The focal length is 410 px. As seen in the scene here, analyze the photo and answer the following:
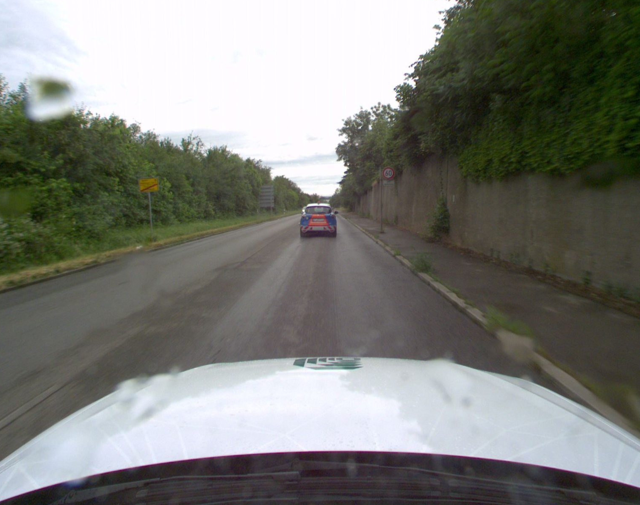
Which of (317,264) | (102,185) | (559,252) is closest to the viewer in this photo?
(559,252)

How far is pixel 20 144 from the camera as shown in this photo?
1600 centimetres

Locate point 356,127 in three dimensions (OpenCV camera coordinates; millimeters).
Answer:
(4103, -13917, 44836)

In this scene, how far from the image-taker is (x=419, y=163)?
1863cm

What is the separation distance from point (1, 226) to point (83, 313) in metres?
6.02

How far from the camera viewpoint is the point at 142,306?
21.5ft

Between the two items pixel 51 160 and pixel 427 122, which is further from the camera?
pixel 51 160

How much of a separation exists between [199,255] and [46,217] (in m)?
6.36

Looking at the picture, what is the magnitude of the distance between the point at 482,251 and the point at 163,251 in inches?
443

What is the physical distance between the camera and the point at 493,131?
959 cm

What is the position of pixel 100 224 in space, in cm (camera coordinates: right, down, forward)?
(-868, -113, 1618)

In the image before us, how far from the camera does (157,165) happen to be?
1085 inches

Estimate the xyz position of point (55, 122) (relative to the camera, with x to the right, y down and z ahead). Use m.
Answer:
(-12.12, -5.91, 18.22)

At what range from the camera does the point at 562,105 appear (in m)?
6.86

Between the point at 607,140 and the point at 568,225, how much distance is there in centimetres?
184

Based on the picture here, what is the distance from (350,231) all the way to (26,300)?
1559 cm

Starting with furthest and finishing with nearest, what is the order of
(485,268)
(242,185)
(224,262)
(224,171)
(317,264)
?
1. (242,185)
2. (224,171)
3. (224,262)
4. (317,264)
5. (485,268)

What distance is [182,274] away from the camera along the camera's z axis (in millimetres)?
9480

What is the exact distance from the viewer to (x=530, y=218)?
846cm

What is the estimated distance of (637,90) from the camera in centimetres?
512

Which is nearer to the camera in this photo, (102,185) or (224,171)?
(102,185)

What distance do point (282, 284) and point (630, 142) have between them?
5.83 meters

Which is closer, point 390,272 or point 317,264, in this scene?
point 390,272
